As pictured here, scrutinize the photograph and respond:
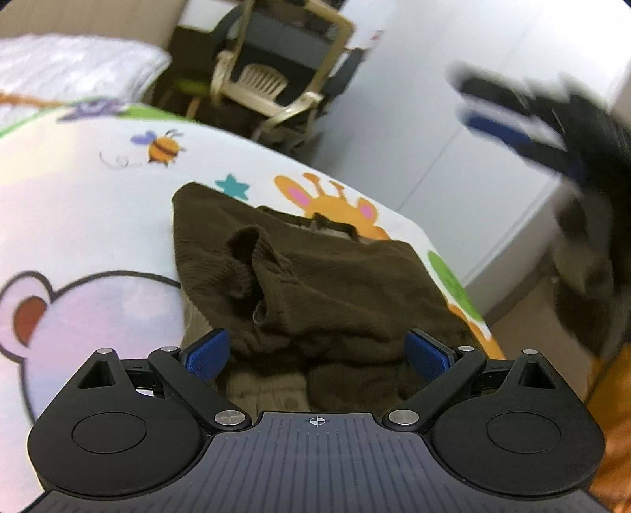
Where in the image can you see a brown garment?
[316,276]

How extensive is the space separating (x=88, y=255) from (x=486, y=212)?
0.91 m

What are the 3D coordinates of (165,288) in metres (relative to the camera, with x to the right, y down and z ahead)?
(-0.114, 0.021, 0.202)

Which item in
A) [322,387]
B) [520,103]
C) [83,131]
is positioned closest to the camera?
[520,103]

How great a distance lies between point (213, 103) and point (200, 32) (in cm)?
38.8

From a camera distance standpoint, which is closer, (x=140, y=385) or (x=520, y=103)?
(x=140, y=385)

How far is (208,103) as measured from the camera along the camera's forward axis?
1.32 metres

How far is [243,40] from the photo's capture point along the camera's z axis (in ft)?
3.12

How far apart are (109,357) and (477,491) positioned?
4.26 inches

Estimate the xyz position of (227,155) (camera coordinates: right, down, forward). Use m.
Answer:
(-0.121, -0.143, 0.369)

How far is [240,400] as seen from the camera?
0.16m

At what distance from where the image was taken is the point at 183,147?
32.6cm

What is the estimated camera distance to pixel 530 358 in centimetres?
7.6

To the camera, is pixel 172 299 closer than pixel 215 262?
No

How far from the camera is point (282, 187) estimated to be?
38.6 centimetres

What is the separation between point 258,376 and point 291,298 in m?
0.05

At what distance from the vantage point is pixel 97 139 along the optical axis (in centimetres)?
25.2

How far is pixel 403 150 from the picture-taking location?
3.459ft

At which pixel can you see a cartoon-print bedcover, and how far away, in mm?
(99, 205), 208 mm
